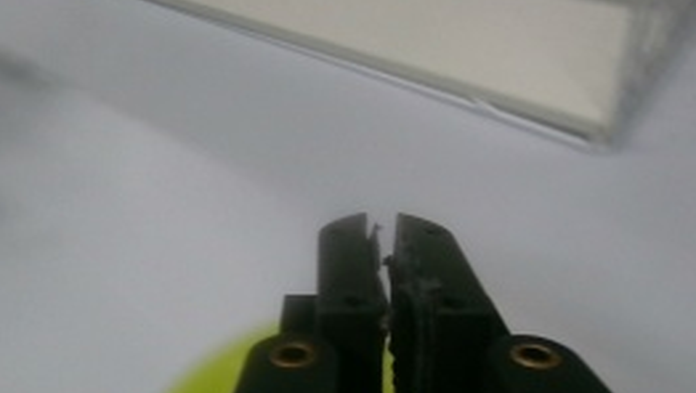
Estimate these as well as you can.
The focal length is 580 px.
Do you think the spot at pixel 192,197 or the spot at pixel 314,351 is closer to the camera?

Should be the spot at pixel 314,351.

hey which is further back, the spot at pixel 522,264 or the spot at pixel 503,147

That's the spot at pixel 503,147.

Please give distance of the spot at pixel 585,102 from the spot at pixel 282,250. Use cm.

They're about 14.3 cm apart.

